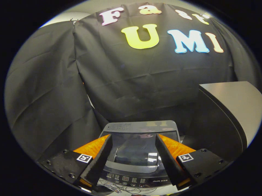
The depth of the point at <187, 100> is 762 millimeters.
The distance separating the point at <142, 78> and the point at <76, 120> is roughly 716 millimeters.
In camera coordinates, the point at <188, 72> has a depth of 654 millimeters.
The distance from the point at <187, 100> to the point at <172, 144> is 837 millimeters.
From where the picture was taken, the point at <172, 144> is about 97 millimeters away.
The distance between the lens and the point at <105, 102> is 833 millimeters.
